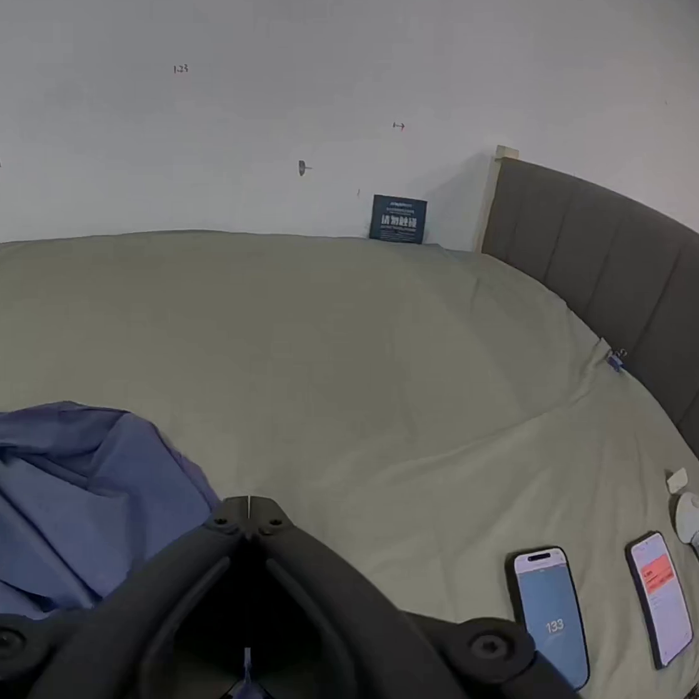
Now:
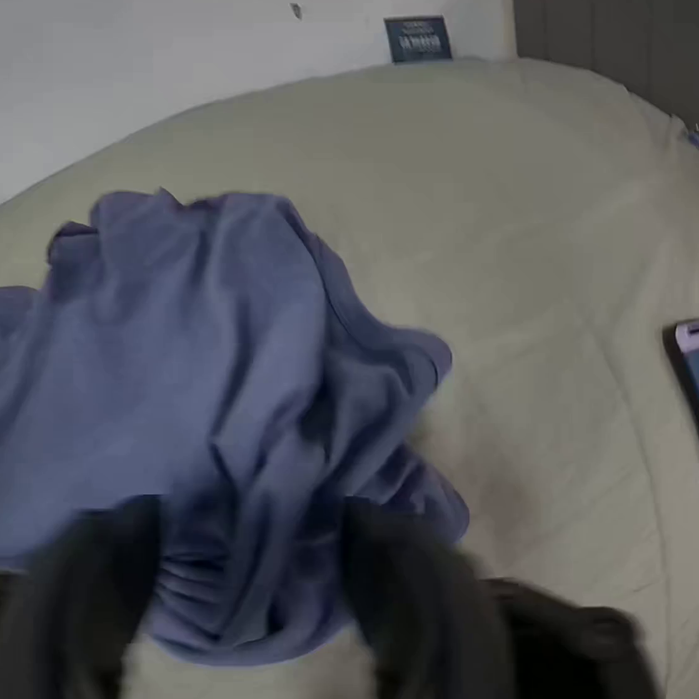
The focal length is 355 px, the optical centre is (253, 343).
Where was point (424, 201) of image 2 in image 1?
[351, 420]
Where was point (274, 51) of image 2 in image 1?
[270, 199]
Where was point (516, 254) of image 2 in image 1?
[410, 487]
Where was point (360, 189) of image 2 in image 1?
[301, 394]
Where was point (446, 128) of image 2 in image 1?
[393, 337]
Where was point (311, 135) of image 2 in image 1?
[275, 313]
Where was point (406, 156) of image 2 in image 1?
[349, 365]
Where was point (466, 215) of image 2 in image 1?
[381, 442]
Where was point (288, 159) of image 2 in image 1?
[250, 336]
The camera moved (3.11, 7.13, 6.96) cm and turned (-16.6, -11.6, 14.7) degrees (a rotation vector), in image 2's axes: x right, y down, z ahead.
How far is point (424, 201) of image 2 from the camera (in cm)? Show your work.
In image 1: (351, 420)
Lens distortion: too large to triangulate
Depth by eye ≈ 29.2 cm
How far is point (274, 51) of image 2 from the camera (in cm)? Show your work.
In image 1: (270, 199)
Lens distortion: too large to triangulate
Depth by eye ≈ 73.6 cm
